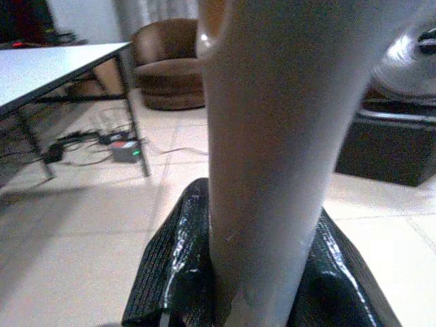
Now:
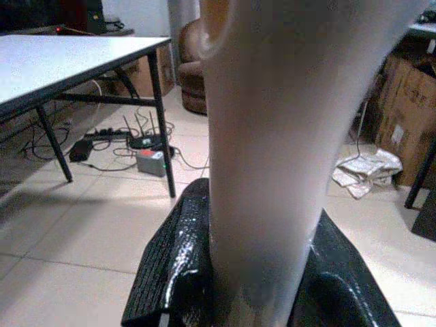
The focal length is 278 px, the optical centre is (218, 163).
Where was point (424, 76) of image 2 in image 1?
hidden
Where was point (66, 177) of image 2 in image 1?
[47, 175]
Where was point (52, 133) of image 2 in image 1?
[31, 135]
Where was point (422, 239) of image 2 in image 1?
[342, 176]
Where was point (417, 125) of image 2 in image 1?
hidden
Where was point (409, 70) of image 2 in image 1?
hidden
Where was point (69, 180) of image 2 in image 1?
[50, 178]
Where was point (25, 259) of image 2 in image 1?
[28, 239]
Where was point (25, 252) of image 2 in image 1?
[27, 234]
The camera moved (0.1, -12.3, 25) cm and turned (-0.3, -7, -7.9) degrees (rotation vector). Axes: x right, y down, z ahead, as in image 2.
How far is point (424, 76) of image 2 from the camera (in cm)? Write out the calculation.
Match in image 1: hidden, so can't triangulate
Estimated depth ≈ 106.4 cm
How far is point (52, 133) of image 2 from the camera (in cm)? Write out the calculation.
Match in image 1: (31, 135)
Lens distortion: small
Corrected for the turn = (31, 135) rotated by (0.3, 7, 7.9) degrees = (82, 114)
Parallax in x = 82 − 52 = 30 px
Pixels from centre = 82 − 218 = -136 px
Depth = (focal length × move right − pixels from centre × move ahead) ÷ parallax = (278 × 0.1 − (-136) × 25) ÷ 30 = (27.8 − (-3400)) ÷ 30 = 3427.8 ÷ 30 = 114.3 cm
